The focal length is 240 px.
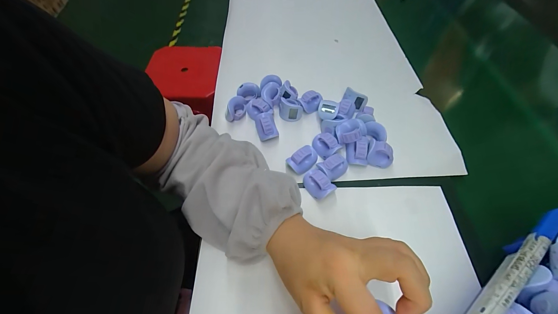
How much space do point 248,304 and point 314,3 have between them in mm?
750

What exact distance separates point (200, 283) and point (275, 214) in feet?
0.430

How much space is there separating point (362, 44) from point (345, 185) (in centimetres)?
72.2

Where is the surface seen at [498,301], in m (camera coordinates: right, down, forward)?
(0.179, 0.118, 0.194)

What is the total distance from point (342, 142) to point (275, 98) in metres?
0.127

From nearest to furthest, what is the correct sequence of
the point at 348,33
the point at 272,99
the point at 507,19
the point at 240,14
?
the point at 272,99 → the point at 240,14 → the point at 348,33 → the point at 507,19

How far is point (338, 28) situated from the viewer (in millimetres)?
803

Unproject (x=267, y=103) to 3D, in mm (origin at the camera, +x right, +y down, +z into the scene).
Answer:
(-18, -85, 375)

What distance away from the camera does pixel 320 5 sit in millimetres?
690

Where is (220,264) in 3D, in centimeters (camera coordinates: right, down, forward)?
(-6.8, 12.5, 27.6)

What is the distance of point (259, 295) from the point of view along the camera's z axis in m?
0.260

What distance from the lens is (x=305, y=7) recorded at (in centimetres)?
70.4

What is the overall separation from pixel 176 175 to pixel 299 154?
15.3 centimetres

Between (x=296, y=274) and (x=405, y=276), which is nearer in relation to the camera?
(x=405, y=276)

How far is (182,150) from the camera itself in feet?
0.907

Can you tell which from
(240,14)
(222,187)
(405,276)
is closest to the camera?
(405,276)

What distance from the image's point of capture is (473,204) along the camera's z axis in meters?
0.308

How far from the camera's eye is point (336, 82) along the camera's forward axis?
1.052 metres

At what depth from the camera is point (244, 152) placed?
0.285 m

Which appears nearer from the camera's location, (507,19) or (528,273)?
(528,273)

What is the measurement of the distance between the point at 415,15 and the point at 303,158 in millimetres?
1006

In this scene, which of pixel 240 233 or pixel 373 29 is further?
pixel 373 29

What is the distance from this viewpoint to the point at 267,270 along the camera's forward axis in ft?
0.870
